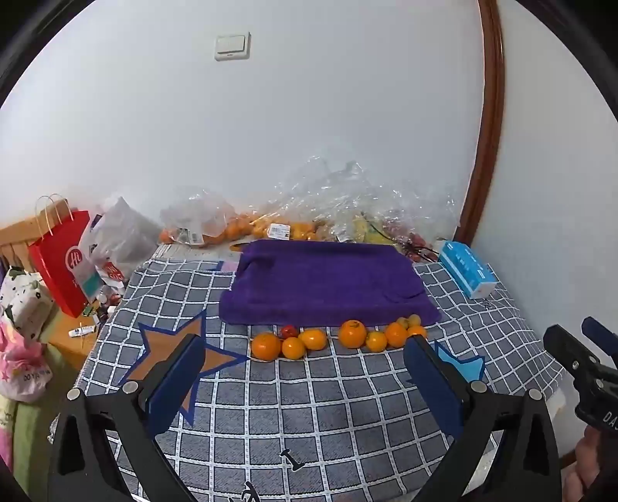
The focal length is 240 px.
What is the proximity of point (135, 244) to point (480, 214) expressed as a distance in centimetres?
108.7

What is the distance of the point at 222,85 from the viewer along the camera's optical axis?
436 millimetres

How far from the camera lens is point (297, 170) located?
0.530 meters

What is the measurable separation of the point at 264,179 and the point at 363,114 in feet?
1.043

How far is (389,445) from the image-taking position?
8.60 inches

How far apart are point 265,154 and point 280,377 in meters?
0.515

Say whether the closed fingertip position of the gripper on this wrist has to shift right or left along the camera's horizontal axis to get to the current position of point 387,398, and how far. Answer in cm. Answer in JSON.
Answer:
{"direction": "right", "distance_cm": 11.1}

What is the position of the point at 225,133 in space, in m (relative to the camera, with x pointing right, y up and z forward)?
(-0.202, 0.343, 0.511)

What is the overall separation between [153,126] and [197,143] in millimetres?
150

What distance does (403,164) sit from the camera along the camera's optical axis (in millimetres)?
602

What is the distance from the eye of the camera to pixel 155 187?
1.823 feet

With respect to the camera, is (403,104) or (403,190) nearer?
(403,104)

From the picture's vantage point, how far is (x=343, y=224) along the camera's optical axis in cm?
58.4

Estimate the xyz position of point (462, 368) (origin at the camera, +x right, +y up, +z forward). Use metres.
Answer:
(0.261, -0.166, 0.306)

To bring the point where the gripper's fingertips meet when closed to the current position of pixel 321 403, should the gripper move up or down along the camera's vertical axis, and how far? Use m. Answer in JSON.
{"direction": "down", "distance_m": 0.134}

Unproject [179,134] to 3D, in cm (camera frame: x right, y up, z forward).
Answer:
(-32.9, 35.0, 48.9)

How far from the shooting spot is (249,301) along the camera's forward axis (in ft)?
1.172

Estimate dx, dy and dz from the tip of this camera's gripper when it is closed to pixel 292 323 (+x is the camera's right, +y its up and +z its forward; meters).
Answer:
(-0.019, -0.052, 0.236)

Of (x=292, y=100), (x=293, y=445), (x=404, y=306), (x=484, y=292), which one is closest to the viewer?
(x=293, y=445)

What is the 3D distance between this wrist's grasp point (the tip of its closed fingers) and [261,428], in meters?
0.189

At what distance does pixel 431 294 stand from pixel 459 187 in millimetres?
453

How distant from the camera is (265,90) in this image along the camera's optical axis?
0.460 meters

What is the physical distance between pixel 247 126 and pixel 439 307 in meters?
0.610

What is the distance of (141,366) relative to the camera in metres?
0.262

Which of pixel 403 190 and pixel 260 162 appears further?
pixel 403 190

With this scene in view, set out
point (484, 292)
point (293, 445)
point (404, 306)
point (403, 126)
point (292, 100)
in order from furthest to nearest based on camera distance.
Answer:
1. point (403, 126)
2. point (292, 100)
3. point (484, 292)
4. point (404, 306)
5. point (293, 445)

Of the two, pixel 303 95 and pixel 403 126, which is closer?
pixel 303 95
